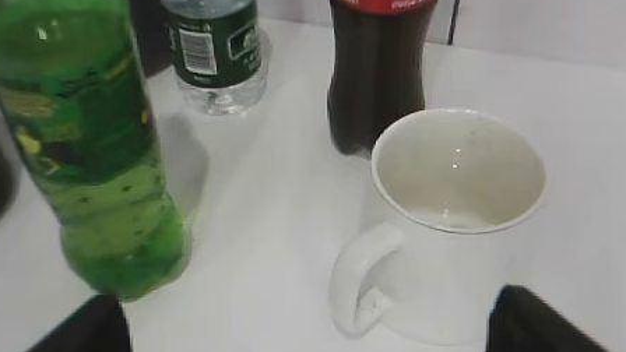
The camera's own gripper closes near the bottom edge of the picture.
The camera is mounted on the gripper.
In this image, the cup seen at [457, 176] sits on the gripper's right.
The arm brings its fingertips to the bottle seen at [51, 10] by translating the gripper 84mm to the left, 36mm up and 138mm forward.
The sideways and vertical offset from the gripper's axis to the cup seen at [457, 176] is 74mm to the right and 54mm down.
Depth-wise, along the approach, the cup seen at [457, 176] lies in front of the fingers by 206mm.
